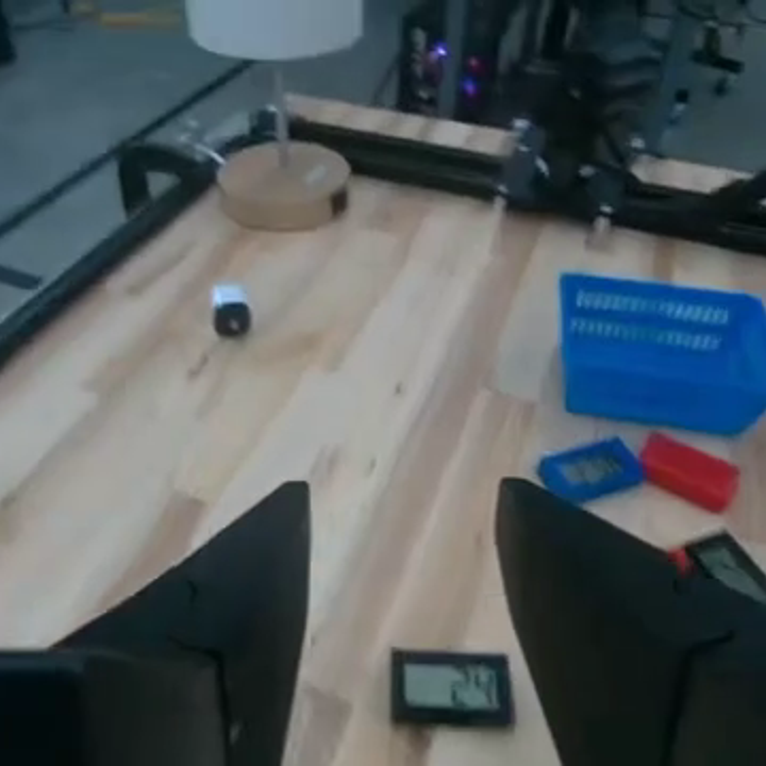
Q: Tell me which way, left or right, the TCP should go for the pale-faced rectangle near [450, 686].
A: Right
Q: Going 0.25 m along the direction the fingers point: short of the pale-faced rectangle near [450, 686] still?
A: No
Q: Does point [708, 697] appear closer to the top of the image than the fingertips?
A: No
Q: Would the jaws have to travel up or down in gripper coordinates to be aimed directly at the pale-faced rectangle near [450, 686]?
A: Down
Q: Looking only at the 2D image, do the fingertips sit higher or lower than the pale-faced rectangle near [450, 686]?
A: Higher
